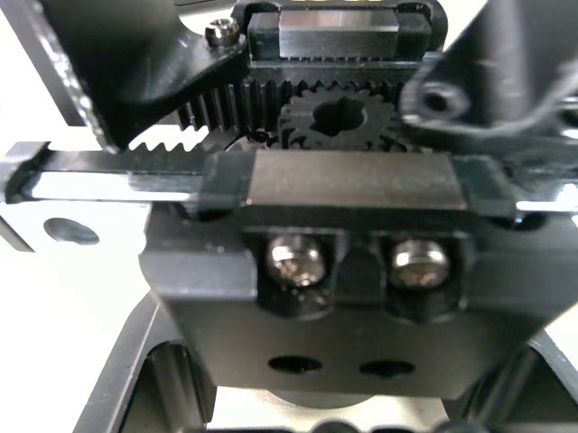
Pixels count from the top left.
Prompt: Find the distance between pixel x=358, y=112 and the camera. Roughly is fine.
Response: 63 mm

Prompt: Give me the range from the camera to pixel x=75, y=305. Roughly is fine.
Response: 98 mm

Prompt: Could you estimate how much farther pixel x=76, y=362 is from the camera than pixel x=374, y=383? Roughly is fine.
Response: 31 mm

